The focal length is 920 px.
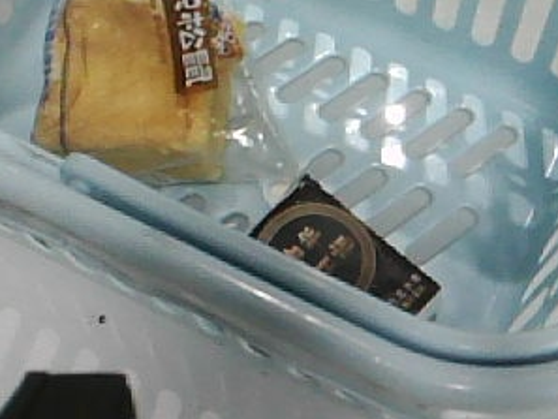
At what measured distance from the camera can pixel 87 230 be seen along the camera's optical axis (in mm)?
205

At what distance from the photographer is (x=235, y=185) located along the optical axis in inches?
16.22

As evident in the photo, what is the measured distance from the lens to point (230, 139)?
0.420 m

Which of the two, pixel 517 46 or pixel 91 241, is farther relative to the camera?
pixel 517 46

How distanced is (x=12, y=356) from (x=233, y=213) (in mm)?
107

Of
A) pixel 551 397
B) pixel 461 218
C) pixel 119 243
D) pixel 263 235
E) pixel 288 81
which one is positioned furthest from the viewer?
pixel 288 81

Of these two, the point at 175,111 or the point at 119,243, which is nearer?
the point at 119,243

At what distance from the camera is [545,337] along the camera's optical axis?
0.620 ft

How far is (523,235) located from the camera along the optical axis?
39.6 centimetres

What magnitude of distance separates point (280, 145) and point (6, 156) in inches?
8.41

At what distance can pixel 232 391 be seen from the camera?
1.231 feet

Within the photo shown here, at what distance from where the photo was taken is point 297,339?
0.195 metres

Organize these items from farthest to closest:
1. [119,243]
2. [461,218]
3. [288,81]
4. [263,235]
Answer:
[288,81] → [461,218] → [263,235] → [119,243]

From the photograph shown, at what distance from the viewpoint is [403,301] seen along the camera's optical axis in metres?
0.355

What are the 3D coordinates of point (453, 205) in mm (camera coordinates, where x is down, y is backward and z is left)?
(-2, -404, -77)

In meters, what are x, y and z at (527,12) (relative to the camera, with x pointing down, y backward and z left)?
(-0.083, -0.381, -0.104)

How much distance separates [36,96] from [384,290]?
0.192m

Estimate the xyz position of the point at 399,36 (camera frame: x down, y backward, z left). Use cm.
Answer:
(-8.2, -43.4, -5.7)

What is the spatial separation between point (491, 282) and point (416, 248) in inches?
1.37

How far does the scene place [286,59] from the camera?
441 mm

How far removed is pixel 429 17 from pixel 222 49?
10.2 centimetres

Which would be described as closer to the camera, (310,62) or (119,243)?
(119,243)

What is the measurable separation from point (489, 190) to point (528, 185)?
18 mm
